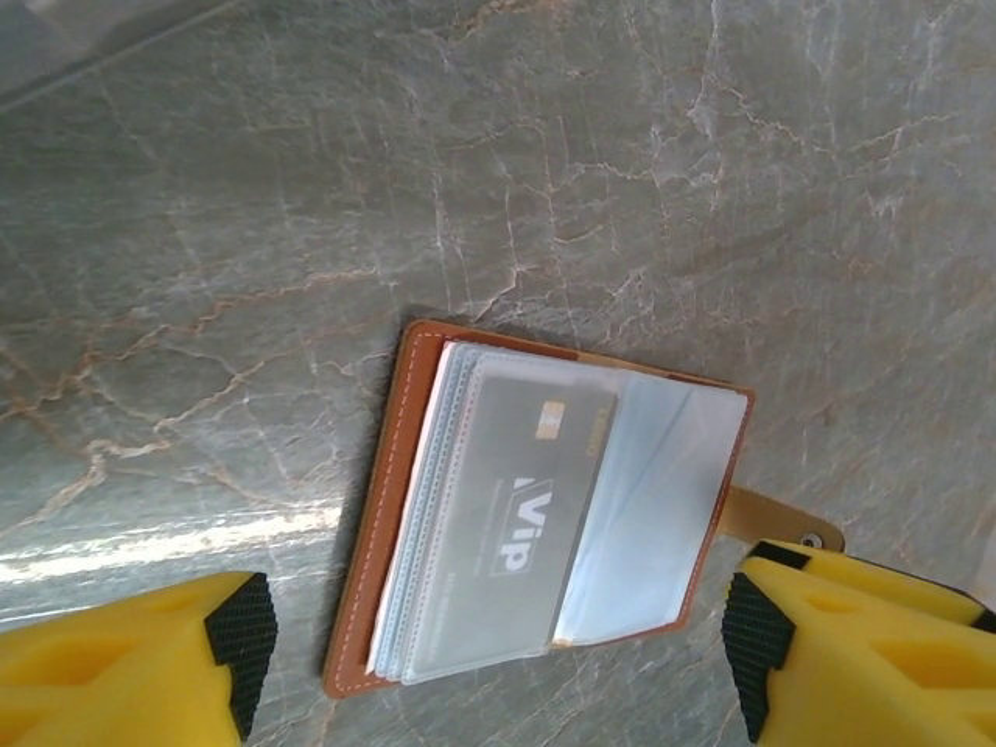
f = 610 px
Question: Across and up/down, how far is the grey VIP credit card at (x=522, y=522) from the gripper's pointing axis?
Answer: right by 0.7 centimetres, then down by 4.4 centimetres

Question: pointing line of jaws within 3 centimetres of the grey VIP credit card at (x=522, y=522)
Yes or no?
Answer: no

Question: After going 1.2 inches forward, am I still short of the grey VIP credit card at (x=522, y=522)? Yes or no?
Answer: yes

